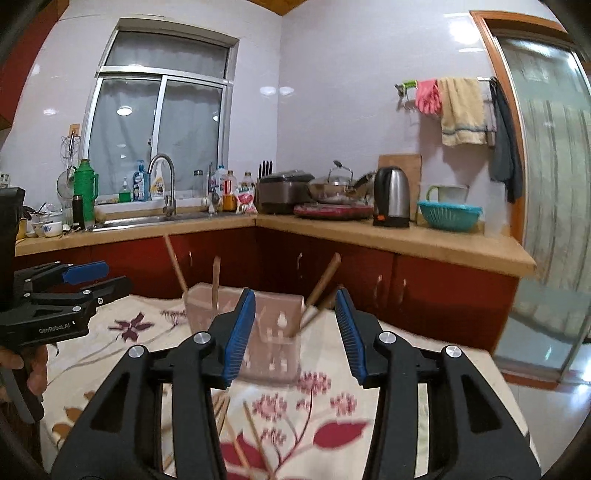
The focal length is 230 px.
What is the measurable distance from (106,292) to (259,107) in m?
1.88

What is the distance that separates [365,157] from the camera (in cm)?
123.7

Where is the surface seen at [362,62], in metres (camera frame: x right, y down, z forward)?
(0.430, -1.142, 1.109)

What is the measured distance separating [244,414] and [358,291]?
1.794ft

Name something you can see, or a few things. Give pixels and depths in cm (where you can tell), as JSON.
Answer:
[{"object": "basket", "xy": [273, 355], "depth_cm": 29.7}, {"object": "glass door", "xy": [547, 222]}]

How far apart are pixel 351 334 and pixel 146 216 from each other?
1.45 m

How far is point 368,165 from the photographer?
1234 millimetres

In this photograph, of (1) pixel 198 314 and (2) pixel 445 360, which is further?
(1) pixel 198 314

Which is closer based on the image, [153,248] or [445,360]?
[445,360]

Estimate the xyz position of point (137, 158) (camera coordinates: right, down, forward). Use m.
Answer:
(-1.119, -0.560, 1.253)

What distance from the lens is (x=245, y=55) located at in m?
1.44

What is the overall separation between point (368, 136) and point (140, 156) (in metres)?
1.53

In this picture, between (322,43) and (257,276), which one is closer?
(257,276)

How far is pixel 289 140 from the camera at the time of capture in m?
1.69

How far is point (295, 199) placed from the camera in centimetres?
119.0

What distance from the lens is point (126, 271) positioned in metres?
0.71

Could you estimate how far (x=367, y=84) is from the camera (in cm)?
112.6

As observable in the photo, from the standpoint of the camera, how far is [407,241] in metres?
0.57
